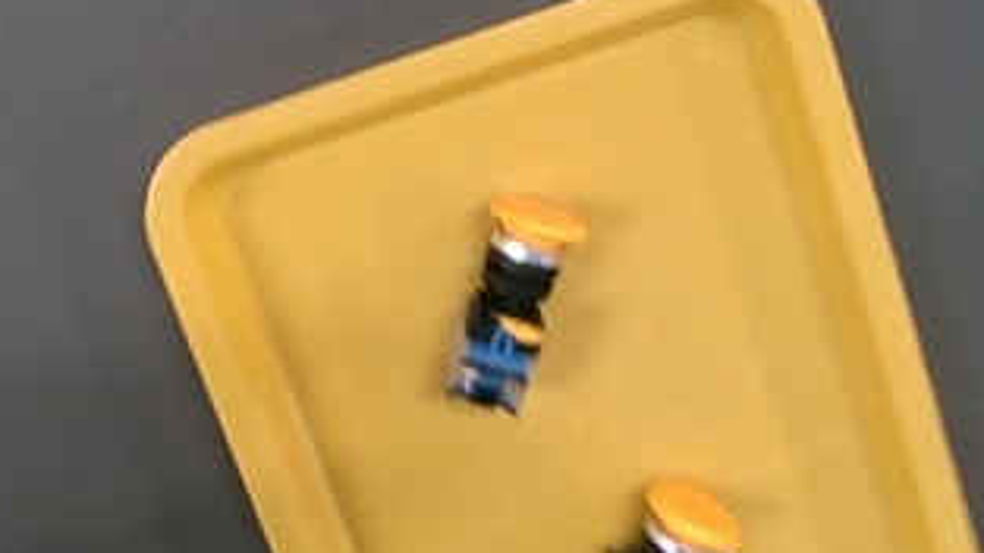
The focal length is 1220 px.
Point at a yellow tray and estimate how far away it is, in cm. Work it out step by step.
Pixel: (730, 340)
Edge pixels: (265, 533), (906, 319)
Apparent size = sqrt((906 - 265)^2 + (533 - 319)^2) = 676 px
True size: about 26.5 cm
Distance from the camera = focal length * true size / apparent size = 1220 * 26.5 / 676 = 47.8 cm
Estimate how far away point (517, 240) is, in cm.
46.0
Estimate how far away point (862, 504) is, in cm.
50.6
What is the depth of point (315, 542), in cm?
49.6
